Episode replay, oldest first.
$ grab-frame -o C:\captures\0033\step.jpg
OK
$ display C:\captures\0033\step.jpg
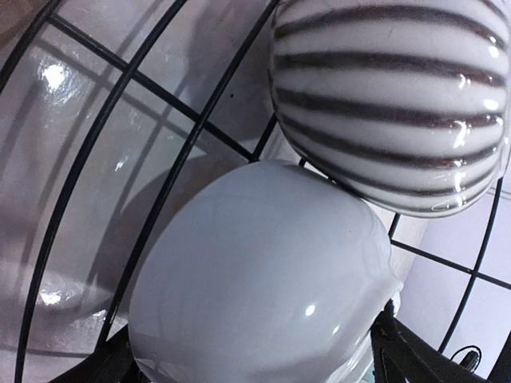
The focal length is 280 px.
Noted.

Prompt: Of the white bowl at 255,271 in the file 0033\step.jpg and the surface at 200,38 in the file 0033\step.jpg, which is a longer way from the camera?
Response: the surface at 200,38 in the file 0033\step.jpg

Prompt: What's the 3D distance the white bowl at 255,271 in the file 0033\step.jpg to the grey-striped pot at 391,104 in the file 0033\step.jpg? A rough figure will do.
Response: about 2 inches

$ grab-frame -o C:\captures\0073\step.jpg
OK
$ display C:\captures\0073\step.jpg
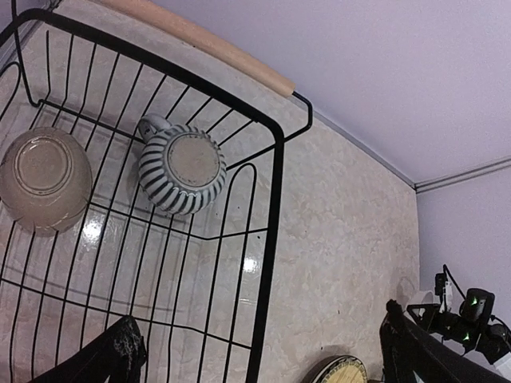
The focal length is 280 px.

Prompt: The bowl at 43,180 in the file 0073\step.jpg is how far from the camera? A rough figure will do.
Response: about 8 inches

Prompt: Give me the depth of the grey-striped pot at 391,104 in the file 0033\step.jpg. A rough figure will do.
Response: about 2 inches

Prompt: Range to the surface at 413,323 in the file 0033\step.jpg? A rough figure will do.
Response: about 29 inches

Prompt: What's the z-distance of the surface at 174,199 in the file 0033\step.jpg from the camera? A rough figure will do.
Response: about 4 inches

